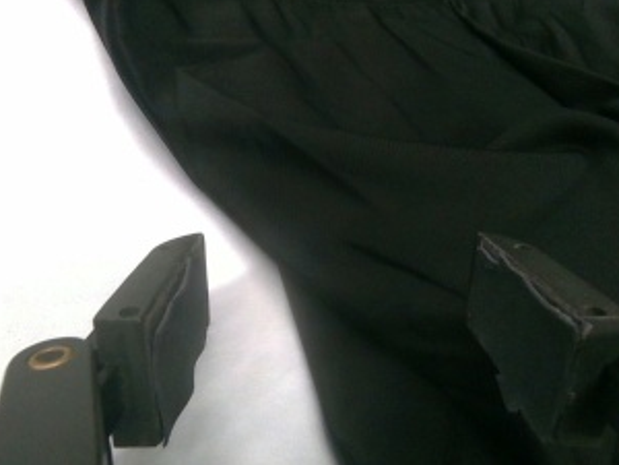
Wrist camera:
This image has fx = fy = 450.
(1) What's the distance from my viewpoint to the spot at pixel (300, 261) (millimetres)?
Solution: approx. 107 millimetres
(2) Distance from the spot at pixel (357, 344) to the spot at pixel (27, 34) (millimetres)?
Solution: approx. 144 millimetres
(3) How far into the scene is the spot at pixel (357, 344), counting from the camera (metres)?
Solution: approx. 0.102 metres
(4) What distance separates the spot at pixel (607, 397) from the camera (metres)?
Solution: approx. 0.065 metres
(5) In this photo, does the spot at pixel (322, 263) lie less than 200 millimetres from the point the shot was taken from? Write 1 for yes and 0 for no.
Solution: 1
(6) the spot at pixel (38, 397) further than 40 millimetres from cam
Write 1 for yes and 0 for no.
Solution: 1
